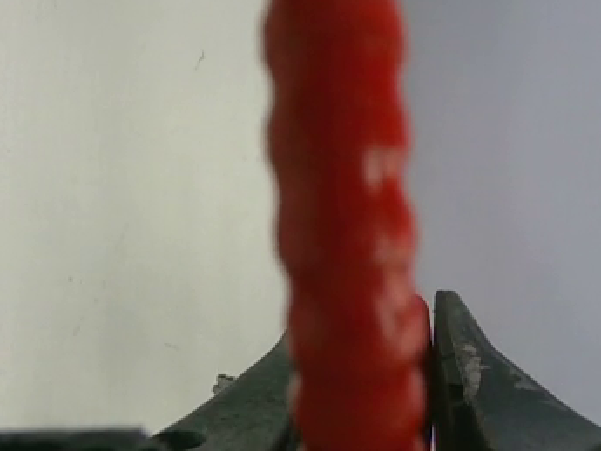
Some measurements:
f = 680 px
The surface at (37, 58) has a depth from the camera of 31.6 cm.
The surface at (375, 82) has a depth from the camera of 6.3 cm.
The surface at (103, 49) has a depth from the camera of 35.6 cm.
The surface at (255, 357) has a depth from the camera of 52.0 cm.
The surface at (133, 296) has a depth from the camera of 38.3 cm.
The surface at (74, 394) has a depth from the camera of 34.1 cm.
